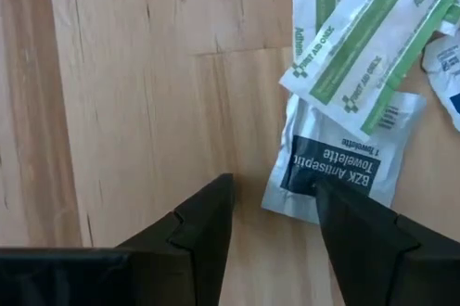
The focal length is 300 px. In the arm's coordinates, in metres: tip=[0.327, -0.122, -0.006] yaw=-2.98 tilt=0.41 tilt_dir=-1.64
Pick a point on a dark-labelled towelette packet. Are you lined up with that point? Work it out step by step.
Dark-labelled towelette packet: pixel (340, 158)
Going straight down, the gripper lands at: (276, 194)
Error right in the picture ~ 0.020 m
Error up in the picture ~ 0.013 m
Picture right, in the arm's axes = (cos(yaw), sin(yaw)) = (cos(-2.98), sin(-2.98)) = (-0.987, -0.161)
Picture up, in the arm's axes = (-sin(yaw), cos(yaw)) = (0.161, -0.987)
Move = error right * picture right + error up * picture up = 0.020 * (-0.987, -0.161) + 0.013 * (0.161, -0.987) = (-0.018, -0.016) m
New position = tip + move = (0.327, -0.122) + (-0.018, -0.016) = (0.309, -0.138) m
Length of the move = sqrt((-0.018)**2 + (-0.016)**2) = 0.024 m
Lined up (within 0.02 m)? 0.024 >= 0.02, so no
